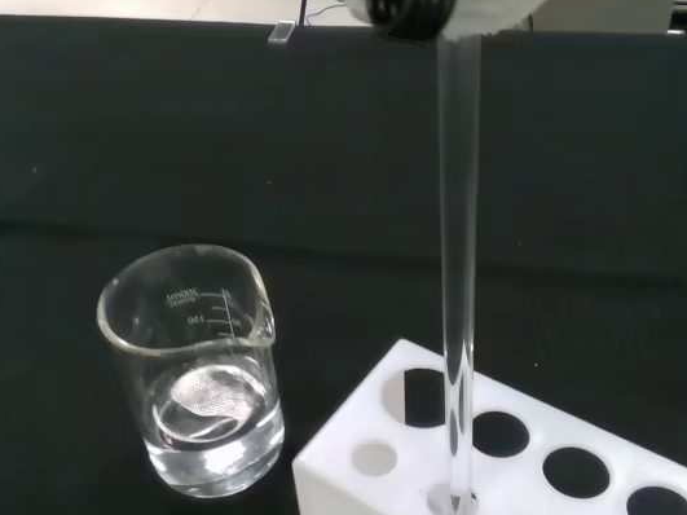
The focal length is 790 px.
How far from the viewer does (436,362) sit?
0.304 m

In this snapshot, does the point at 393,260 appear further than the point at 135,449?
Yes

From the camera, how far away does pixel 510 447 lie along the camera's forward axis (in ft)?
0.919

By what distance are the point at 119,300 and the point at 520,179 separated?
0.313 metres

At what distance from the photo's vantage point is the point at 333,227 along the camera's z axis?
1.699 feet

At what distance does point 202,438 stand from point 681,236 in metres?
0.320

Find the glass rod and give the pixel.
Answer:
(457,268)

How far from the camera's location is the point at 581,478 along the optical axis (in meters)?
0.267

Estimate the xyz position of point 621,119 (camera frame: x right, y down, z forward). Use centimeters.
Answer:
(21.1, -10.5, 60.1)

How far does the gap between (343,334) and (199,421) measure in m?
0.123

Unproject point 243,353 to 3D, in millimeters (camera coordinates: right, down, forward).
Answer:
(-40, 39, 316)

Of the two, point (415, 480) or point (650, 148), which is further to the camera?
point (650, 148)

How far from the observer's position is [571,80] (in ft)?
2.140

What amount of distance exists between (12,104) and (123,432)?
391mm

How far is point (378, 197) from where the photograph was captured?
0.542m

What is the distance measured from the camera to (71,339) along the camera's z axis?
45.1 centimetres

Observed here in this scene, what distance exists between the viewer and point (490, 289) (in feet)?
1.518

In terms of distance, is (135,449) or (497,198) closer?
(135,449)
